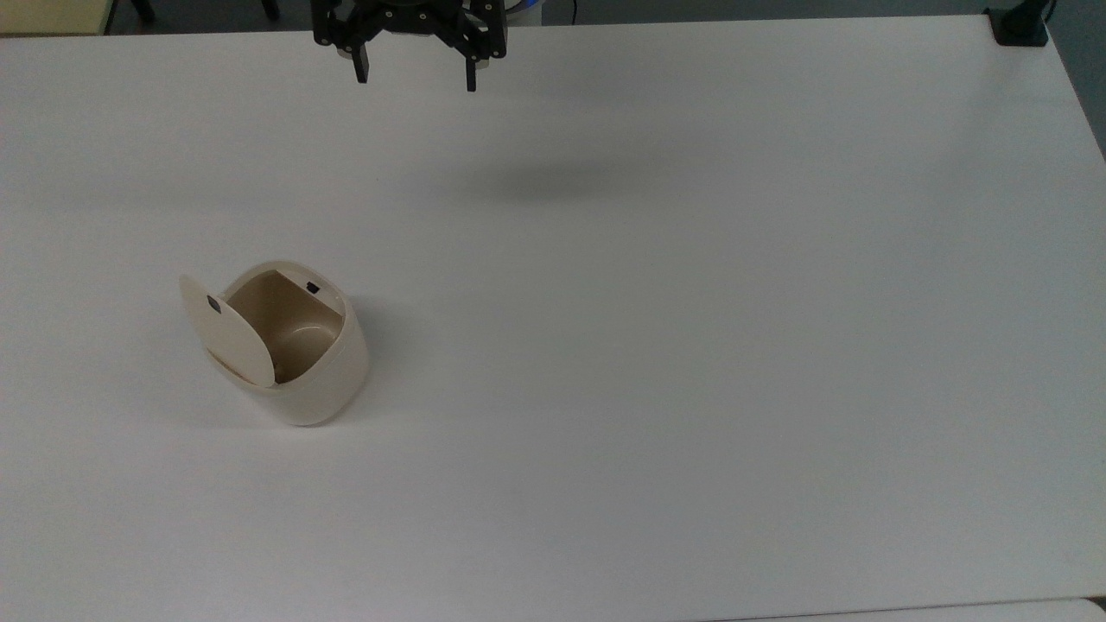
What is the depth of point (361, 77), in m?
0.65
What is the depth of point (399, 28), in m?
0.60
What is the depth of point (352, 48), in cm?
62.2
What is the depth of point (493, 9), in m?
0.58
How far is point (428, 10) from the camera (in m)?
0.58
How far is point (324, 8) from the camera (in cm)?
58.5
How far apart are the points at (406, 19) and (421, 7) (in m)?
0.02
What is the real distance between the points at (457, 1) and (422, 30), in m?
0.04
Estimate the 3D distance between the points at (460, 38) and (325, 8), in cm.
10.3
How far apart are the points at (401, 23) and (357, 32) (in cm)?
3.5
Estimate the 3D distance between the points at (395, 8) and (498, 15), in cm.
7.8
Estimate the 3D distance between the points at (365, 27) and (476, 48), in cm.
8.8
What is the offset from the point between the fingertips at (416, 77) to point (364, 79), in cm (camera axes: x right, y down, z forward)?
-4.3, 0.6, -1.1
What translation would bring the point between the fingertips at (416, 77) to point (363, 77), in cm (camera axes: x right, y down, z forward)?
-4.3, 0.4, -1.3
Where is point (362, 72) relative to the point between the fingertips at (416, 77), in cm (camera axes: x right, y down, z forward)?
-4.3, 0.2, -1.8
